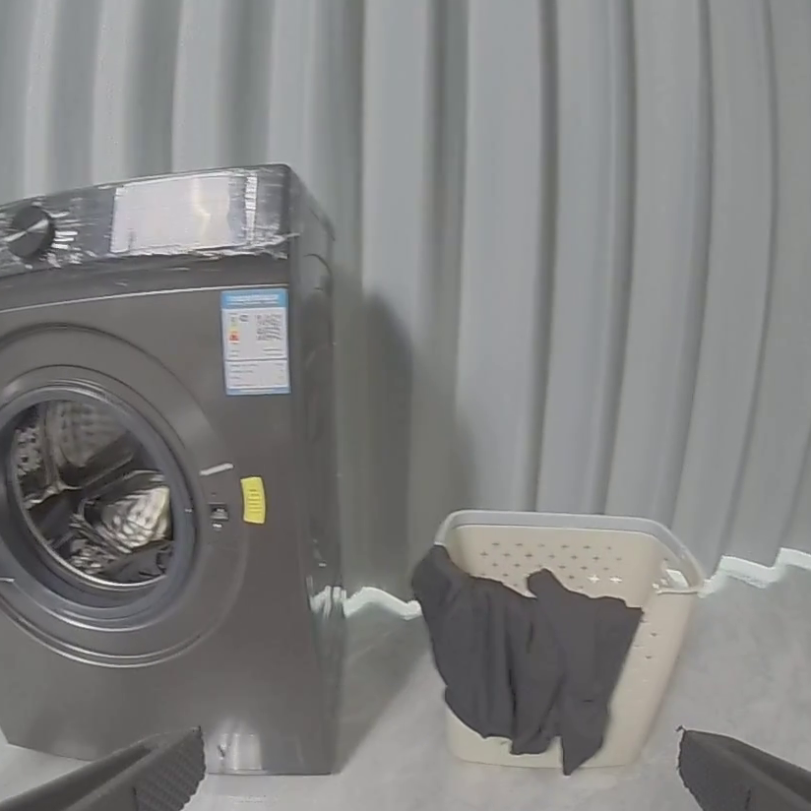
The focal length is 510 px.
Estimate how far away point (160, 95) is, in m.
0.849
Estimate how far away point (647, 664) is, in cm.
67.5
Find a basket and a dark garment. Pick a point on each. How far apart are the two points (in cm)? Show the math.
Basket: at (636, 561), depth ≈ 86.8 cm
Dark garment: at (530, 666), depth ≈ 63.2 cm
Difference across the image ≈ 25.6 cm
Depth difference = 86.8 - 63.2 = 23.6 cm
Total distance = √(difference across the image² + depth difference²) = √(25.6² + 23.6²) = 34.8 cm
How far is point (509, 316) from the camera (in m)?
1.065
